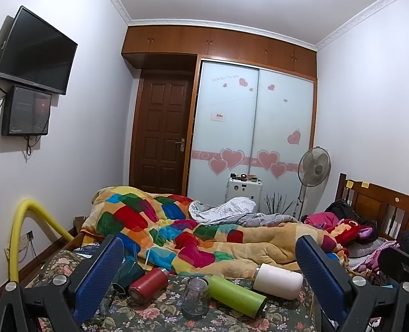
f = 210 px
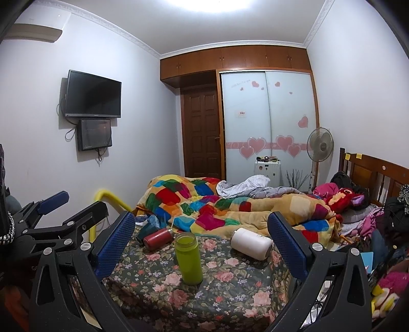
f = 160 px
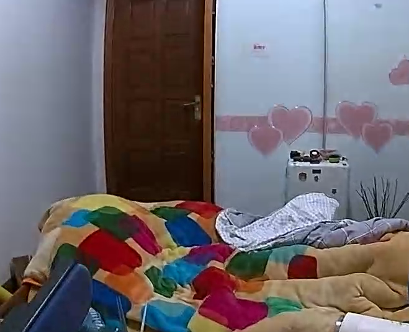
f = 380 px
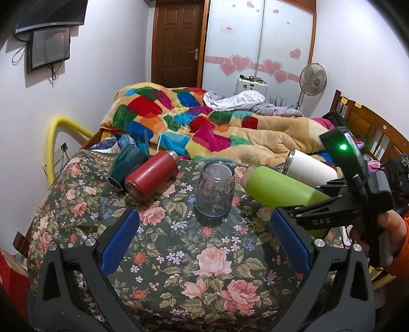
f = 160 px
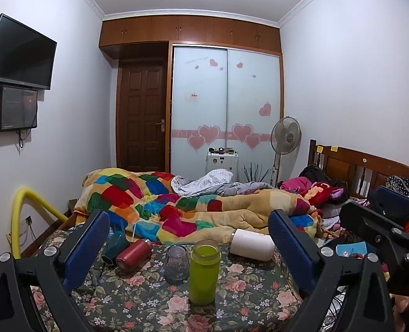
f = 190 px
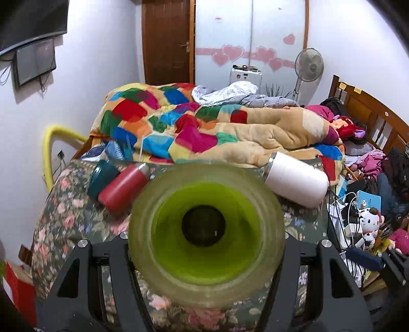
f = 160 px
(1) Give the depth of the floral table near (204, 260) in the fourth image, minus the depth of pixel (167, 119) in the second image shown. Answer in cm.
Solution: -258.6
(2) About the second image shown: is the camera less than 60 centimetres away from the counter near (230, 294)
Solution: yep
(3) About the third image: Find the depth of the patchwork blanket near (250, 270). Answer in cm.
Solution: 106.0
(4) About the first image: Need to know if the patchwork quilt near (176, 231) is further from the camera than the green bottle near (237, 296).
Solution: yep
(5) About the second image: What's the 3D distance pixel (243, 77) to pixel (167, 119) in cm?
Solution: 156.0
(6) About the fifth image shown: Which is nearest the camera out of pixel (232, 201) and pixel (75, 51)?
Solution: pixel (232, 201)
